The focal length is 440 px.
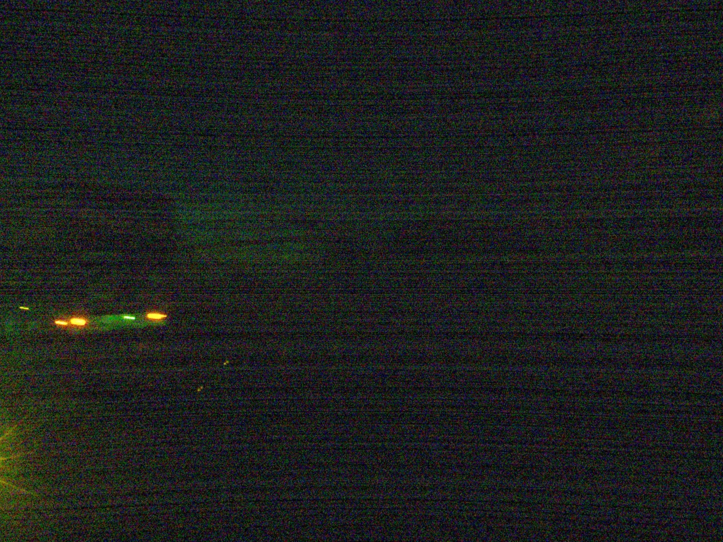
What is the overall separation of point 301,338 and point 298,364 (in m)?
4.35

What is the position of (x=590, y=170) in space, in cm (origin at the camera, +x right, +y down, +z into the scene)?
(600, -251, 1162)

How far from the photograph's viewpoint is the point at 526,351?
9.99m

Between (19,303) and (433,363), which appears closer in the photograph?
(433,363)

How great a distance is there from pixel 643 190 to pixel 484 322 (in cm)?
492

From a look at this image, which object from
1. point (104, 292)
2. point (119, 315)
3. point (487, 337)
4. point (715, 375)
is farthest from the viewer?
point (487, 337)

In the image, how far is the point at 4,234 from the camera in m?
11.6

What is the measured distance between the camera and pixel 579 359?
29.2 feet

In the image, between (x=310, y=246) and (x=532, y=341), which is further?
(x=310, y=246)

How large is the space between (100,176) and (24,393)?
4.88 m

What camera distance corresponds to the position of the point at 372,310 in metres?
13.6

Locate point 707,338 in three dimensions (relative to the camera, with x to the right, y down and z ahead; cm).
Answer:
(788, 147, 1002)

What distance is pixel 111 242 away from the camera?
953 cm

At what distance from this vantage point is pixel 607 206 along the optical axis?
11.3 meters

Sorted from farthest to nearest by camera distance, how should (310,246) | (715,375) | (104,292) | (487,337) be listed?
1. (310,246)
2. (487,337)
3. (104,292)
4. (715,375)

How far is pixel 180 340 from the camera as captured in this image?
1213 cm

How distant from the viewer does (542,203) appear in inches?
478

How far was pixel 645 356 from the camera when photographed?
9.14 meters

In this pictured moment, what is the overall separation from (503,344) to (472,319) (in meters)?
1.29

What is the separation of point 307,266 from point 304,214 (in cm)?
184

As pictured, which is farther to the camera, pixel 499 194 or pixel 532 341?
pixel 499 194

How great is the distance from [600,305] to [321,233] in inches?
362

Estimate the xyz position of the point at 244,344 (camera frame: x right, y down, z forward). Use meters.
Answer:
(-2.96, 1.79, 11.22)
